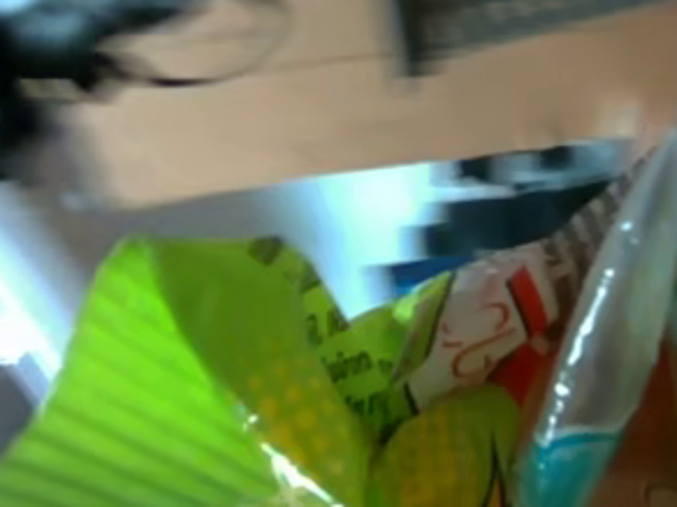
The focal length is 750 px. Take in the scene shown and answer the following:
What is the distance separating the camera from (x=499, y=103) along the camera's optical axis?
2.936 ft

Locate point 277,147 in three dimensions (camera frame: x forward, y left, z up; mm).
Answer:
(898, 68, 125)

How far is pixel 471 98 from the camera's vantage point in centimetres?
88.6

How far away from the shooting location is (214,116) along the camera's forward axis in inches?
33.96

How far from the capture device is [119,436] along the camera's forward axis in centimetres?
7.8

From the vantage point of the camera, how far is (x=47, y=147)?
377mm

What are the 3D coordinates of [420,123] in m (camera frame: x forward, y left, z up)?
(0.901, -0.101, 0.157)

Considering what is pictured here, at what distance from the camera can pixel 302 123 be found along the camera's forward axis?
88.2cm

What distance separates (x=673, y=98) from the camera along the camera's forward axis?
69.2 cm

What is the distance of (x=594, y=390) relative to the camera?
7.3cm

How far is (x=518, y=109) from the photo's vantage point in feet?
2.96

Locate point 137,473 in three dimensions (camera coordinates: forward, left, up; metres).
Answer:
(0.078, 0.019, -0.021)

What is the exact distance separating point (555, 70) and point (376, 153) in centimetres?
24.0
